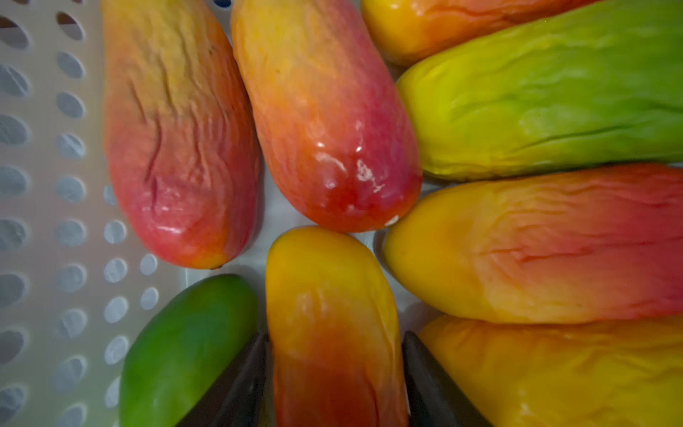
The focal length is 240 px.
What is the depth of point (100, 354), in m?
0.096
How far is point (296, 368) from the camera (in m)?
0.076
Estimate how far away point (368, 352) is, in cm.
7.6
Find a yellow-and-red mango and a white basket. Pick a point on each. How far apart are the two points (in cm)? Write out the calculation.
Yellow-and-red mango: pixel (329, 296), depth ≈ 7.9 cm
White basket: pixel (69, 237), depth ≈ 8.4 cm
Gap in the image plane ≈ 9.4 cm
Depth gap = 8.4 - 7.9 = 0.5 cm
Straight-line distance = √(gap in the image plane² + depth gap²) = √(9.4² + 0.5²) = 9.4 cm
